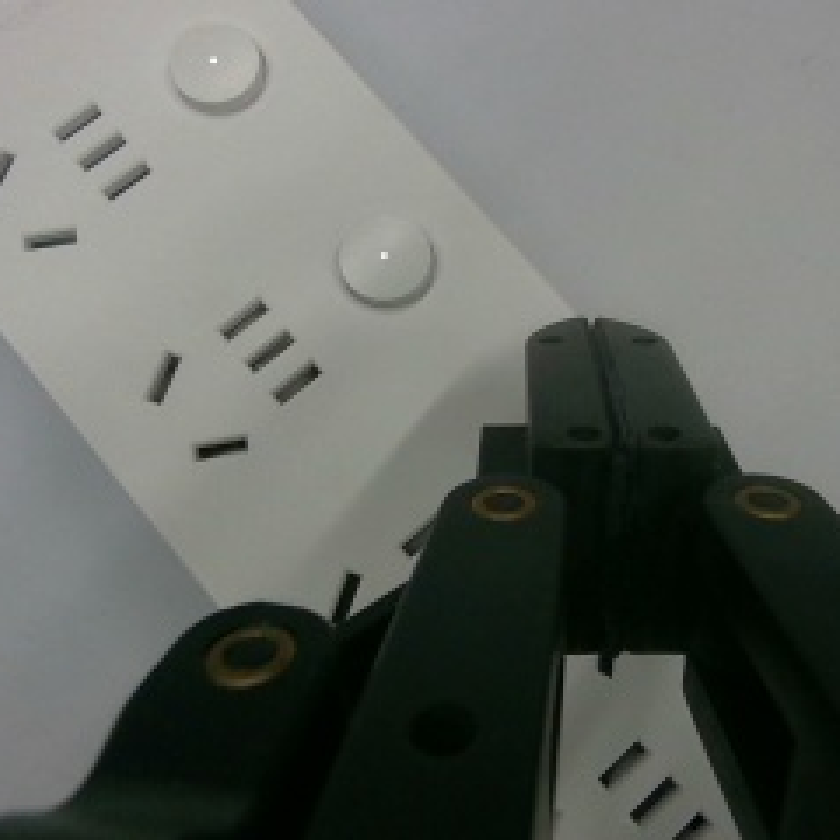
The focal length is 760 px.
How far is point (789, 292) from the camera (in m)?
0.149
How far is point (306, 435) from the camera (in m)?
0.109
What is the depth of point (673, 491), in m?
0.082
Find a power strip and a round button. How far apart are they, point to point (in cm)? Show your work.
Power strip: at (253, 288), depth ≈ 11.3 cm
Round button: at (218, 68), depth ≈ 11.7 cm
Difference in the image plane ≈ 3.6 cm
Depth difference = 11.7 − 11.3 = 0.4 cm
Total distance = √(difference in the image plane² + depth difference²) = √(3.6² + 0.4²) = 3.6 cm
